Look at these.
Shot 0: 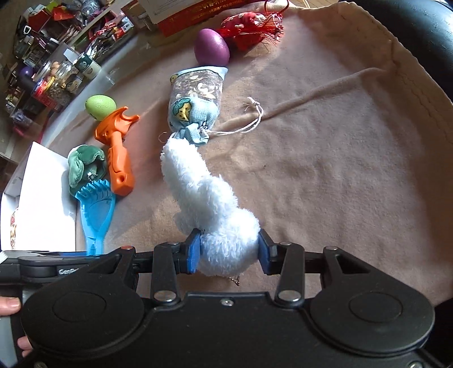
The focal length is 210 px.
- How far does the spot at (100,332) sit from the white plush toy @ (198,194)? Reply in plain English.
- In the real scene, the white plush toy @ (198,194) and the spot at (100,332) are separated by 9.5 cm, point to point.
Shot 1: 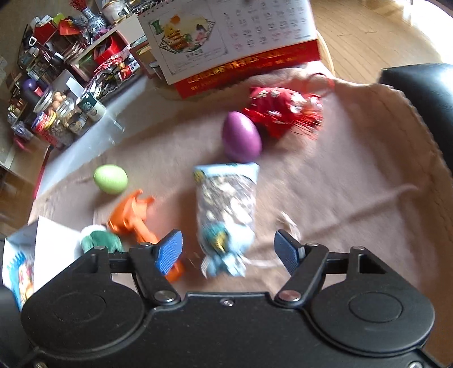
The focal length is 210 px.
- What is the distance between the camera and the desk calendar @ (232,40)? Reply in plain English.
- Relative to the camera, the desk calendar @ (232,40) sits at a depth of 22.6 cm.
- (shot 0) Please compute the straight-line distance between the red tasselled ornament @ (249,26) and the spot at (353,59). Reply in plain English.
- Taking depth into account, the red tasselled ornament @ (249,26) and the spot at (353,59) are 13.9 cm apart.
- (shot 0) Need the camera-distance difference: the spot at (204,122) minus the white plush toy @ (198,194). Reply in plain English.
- The difference in camera distance, the spot at (204,122) minus the white plush toy @ (198,194), is 6.9 cm.
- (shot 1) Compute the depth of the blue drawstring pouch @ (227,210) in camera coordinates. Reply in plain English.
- From the lens, the blue drawstring pouch @ (227,210) is about 19.8 cm away.
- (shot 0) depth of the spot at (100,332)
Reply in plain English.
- The distance from the camera to the spot at (100,332) is 3.7 cm.
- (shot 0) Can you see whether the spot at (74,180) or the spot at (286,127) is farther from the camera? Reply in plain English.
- Given the spot at (74,180) and the spot at (286,127), the farther one from the lens is the spot at (74,180).
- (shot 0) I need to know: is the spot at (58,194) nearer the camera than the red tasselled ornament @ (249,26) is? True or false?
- False
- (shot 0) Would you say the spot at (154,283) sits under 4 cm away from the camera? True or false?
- False
